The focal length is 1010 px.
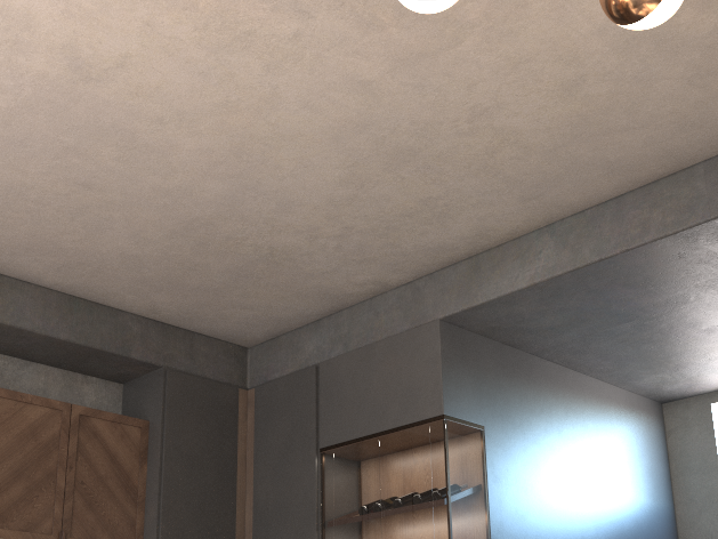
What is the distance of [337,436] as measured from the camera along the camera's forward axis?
6066 mm

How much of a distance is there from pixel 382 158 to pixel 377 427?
1.81m

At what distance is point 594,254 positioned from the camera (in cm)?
513

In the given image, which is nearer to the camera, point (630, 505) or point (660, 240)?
point (660, 240)

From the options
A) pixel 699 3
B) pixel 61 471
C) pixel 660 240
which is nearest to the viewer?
pixel 699 3

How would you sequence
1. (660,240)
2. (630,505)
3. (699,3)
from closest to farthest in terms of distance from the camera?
(699,3), (660,240), (630,505)

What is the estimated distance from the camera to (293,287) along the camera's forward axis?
238 inches

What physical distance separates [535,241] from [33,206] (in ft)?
8.53

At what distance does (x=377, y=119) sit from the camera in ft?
14.6

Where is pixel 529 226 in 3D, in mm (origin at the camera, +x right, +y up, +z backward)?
(884, 216, -5408)

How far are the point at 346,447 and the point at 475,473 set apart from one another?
849 millimetres

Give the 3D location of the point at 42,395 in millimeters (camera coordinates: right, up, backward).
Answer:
(-2007, -795, -6235)

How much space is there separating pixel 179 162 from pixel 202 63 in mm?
772

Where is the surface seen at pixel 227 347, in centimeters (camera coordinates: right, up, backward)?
(-90, -53, -683)

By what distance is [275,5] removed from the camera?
12.3 feet

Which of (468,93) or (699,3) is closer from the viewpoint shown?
(699,3)

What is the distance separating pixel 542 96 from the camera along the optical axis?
171 inches

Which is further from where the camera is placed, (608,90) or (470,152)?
(470,152)

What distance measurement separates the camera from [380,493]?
6146 millimetres

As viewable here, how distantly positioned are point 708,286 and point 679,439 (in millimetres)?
2084

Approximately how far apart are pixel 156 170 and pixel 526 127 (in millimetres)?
1701

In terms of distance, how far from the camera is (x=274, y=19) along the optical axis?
151 inches

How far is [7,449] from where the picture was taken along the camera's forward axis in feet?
18.3
